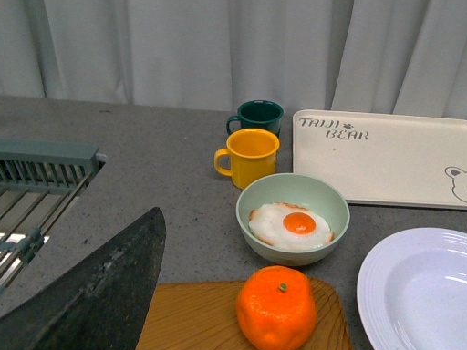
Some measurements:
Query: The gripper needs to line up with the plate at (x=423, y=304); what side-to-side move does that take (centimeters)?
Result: Just about 14.6 cm right.
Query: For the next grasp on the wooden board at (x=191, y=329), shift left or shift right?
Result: Looks like left.
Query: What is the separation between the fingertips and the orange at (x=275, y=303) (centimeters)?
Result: About 24.0 cm straight-line.
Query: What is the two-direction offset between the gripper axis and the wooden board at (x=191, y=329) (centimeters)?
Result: Move the gripper 9.6 cm left and 25.3 cm down.
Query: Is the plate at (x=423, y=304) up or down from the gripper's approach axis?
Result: For pointing at the plate at (x=423, y=304), the required vertical shift in gripper coordinates is down.
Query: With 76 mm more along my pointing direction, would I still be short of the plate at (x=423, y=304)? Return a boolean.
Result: True
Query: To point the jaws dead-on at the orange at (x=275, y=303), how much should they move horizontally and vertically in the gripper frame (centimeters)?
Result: To center the orange at (x=275, y=303) on the tool axis, the gripper moves 1.4 cm left and 20.2 cm down.
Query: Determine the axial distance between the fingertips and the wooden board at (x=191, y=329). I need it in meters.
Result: Roughly 0.139 m ahead of the tips.
